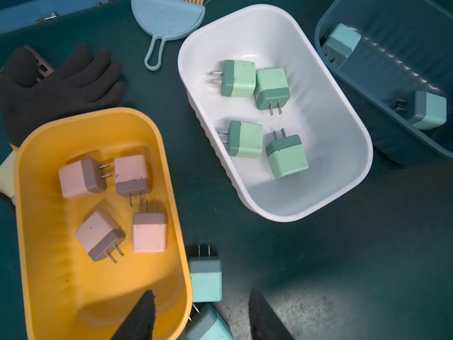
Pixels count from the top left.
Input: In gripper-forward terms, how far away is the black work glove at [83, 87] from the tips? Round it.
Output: 23 cm
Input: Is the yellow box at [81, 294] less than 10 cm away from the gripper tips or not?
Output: No
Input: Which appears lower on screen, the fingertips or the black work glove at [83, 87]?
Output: The fingertips
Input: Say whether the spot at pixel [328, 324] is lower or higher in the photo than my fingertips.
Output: Lower
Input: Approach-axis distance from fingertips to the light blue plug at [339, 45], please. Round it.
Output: 26 cm
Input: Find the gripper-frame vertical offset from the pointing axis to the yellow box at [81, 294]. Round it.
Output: Down 14 cm
